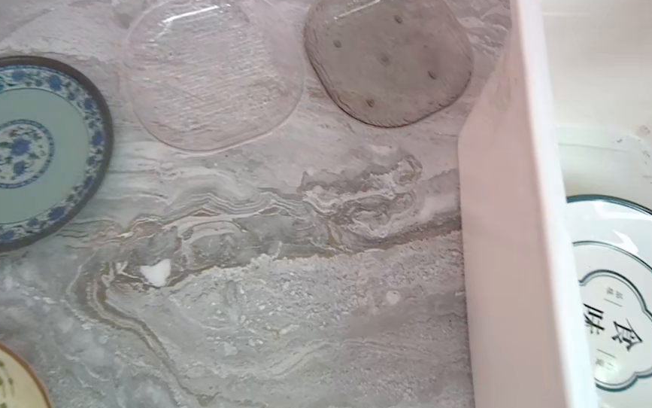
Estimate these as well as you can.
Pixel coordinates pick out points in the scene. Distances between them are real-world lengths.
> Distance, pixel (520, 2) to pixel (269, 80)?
9.2 inches
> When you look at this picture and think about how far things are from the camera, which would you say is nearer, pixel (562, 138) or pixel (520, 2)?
Pixel (520, 2)
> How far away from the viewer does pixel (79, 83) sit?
16.1 inches
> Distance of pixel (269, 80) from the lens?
17.3 inches
